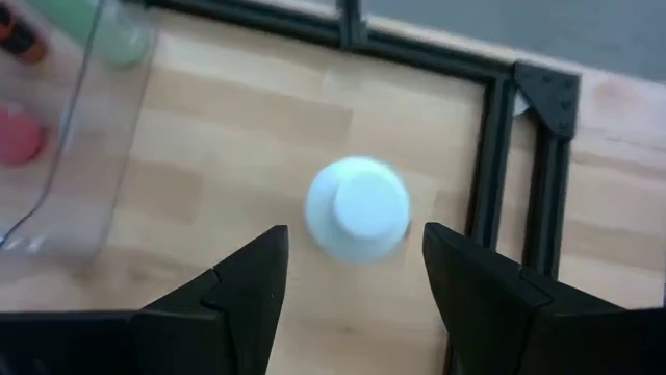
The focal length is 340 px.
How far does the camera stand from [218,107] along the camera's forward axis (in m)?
0.303

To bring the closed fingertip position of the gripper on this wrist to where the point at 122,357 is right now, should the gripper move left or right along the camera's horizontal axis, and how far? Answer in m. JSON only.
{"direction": "left", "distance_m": 0.032}

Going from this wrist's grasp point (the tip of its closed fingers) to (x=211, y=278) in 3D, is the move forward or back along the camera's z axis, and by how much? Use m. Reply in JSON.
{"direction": "back", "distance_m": 0.040}

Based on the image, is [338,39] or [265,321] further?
[338,39]

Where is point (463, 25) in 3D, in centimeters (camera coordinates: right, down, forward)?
(13.0, -15.9, 33.1)

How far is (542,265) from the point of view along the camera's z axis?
291 millimetres

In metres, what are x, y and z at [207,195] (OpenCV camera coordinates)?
(-0.107, 0.007, 0.293)

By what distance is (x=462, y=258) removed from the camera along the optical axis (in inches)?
3.24

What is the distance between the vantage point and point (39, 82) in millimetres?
296

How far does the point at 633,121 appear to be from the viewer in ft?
1.074

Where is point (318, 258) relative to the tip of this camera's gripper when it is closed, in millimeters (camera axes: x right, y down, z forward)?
(-22, 44, 188)

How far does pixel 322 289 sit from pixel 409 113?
0.584ft

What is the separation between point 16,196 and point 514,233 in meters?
0.435

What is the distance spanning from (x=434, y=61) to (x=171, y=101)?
239 millimetres

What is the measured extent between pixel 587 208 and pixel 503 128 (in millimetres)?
109

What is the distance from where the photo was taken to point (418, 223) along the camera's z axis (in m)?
0.306

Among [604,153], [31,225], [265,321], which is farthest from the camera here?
[604,153]

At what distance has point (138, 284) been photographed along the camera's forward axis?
28.5 centimetres

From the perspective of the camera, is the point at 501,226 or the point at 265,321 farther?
the point at 501,226

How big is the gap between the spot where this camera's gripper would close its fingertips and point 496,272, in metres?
0.044

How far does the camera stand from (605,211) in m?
0.311

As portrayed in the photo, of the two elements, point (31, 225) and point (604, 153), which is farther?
point (604, 153)

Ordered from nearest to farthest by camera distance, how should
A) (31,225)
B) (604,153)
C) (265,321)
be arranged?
1. (265,321)
2. (31,225)
3. (604,153)

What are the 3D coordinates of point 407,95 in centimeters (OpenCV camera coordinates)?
(7.0, -8.6, 31.5)

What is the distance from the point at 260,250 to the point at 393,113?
0.256 metres

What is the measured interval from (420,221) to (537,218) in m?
0.103

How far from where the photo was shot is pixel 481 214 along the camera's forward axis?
0.296m
